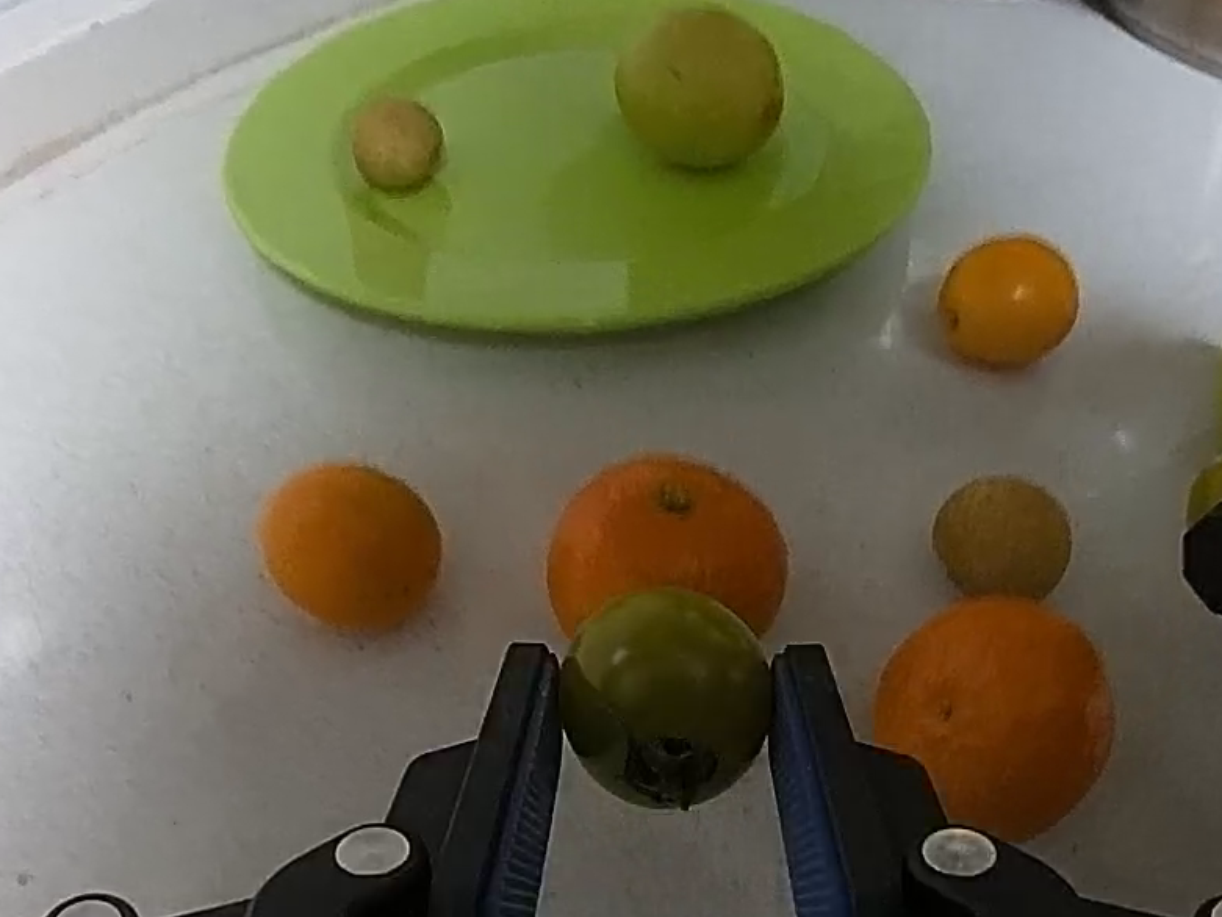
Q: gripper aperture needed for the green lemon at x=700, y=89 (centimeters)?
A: 4.9 cm
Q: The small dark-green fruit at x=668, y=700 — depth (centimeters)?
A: 10.9 cm
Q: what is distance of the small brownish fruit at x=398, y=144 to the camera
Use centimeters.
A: 26.3 cm
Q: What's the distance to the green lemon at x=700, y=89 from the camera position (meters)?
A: 0.259 m
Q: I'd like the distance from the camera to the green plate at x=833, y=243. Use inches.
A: 9.5 in
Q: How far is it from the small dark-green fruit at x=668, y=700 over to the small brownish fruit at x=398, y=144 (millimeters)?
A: 207 mm
